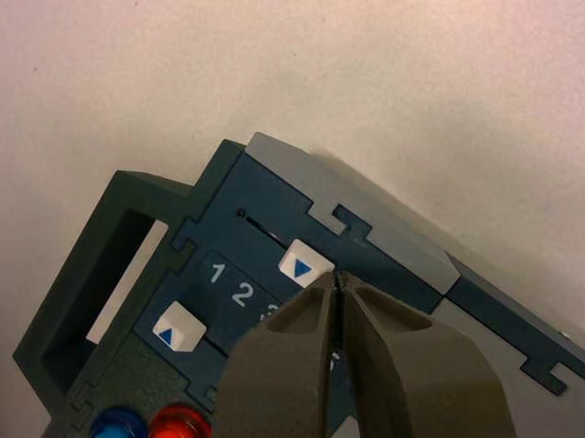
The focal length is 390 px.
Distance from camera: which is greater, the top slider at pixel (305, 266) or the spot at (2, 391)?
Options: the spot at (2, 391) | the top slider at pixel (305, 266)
the spot at (2, 391)
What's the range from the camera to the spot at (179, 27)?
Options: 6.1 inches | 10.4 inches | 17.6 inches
10.4 inches
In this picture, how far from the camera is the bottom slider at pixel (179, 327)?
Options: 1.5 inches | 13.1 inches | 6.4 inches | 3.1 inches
6.4 inches
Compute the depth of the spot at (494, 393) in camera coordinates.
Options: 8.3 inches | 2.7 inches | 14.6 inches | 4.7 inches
2.7 inches
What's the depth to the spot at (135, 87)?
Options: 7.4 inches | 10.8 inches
10.8 inches
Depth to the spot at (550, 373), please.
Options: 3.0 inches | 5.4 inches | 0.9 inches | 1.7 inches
5.4 inches
